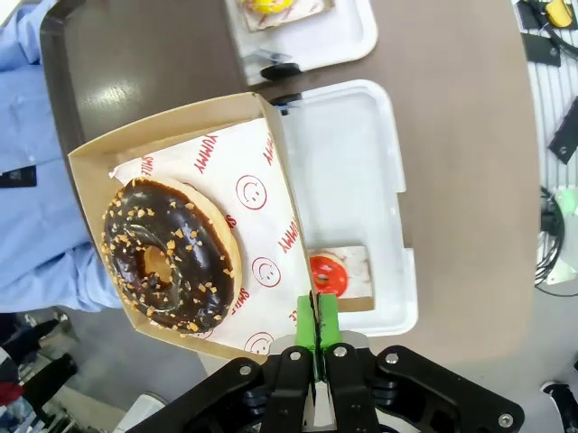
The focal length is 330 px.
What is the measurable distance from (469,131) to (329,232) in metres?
0.29

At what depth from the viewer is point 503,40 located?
0.37 metres

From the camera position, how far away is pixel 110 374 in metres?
2.71

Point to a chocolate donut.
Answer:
(167, 257)

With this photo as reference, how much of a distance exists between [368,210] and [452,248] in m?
0.17

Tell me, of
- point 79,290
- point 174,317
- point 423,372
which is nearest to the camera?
point 423,372

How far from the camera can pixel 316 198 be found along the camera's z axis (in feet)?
1.79

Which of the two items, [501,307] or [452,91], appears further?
[501,307]

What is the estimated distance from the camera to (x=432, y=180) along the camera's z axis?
490 millimetres

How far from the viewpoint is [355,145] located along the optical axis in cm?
49.6

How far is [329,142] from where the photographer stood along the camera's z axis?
50.6cm

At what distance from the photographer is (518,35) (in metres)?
0.36

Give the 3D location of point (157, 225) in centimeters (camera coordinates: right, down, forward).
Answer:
(-6.4, 0.2, 15.2)

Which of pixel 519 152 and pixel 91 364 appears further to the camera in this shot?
pixel 91 364

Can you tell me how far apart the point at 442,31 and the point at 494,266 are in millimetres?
413

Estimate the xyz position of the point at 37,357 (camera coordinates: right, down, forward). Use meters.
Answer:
(-3.192, 1.760, 3.015)

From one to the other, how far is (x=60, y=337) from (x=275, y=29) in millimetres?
3761

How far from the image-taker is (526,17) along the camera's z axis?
432 millimetres
